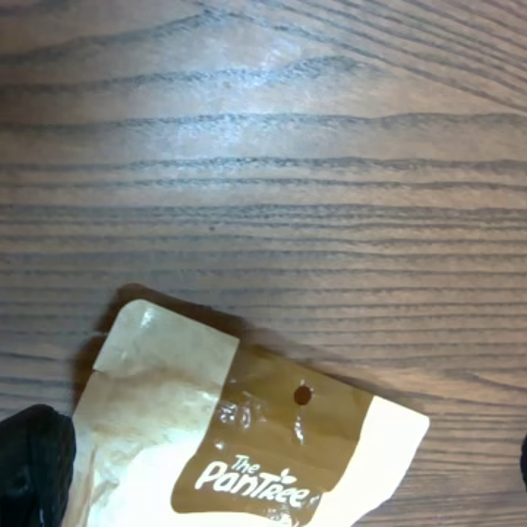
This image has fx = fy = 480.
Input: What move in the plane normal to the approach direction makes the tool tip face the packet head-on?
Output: left 0.9in, down 2.4in
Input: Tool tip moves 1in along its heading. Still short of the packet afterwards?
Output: yes
